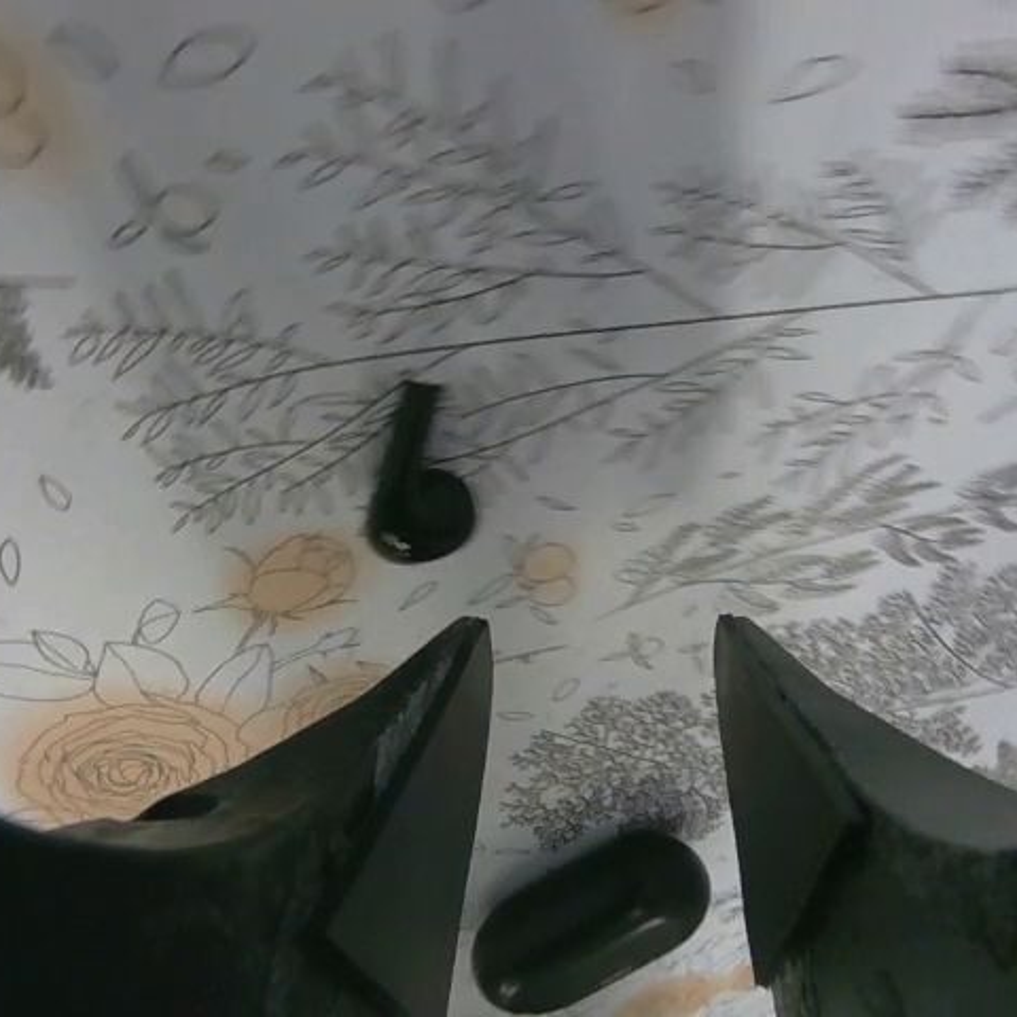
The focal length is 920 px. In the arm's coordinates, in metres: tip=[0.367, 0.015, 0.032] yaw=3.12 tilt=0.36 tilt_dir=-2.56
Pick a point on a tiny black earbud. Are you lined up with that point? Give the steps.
Tiny black earbud: pixel (420, 513)
Going straight down, the gripper lands at: (560, 533)
Offset right in the image ≈ -0.024 m
Offset up in the image ≈ 0.012 m
Image right, in the arm's axes = (cos(yaw), sin(yaw)) = (cos(3.12), sin(3.12)) = (-1.000, 0.022)
Image up, in the arm's axes = (-sin(yaw), cos(yaw)) = (-0.022, -1.000)
Move = offset right * image right + offset up * image up = -0.024 * (-1.000, 0.022) + 0.012 * (-0.022, -1.000) = (0.024, -0.013) m
Target = tip + move = (0.367, 0.015) + (0.024, -0.013) = (0.391, 0.002) m
Length of the move = sqrt(0.024^2 + (-0.013)^2) = 0.027 m
Lined up (within 0.02 m)? 0.027 >= 0.02, so no
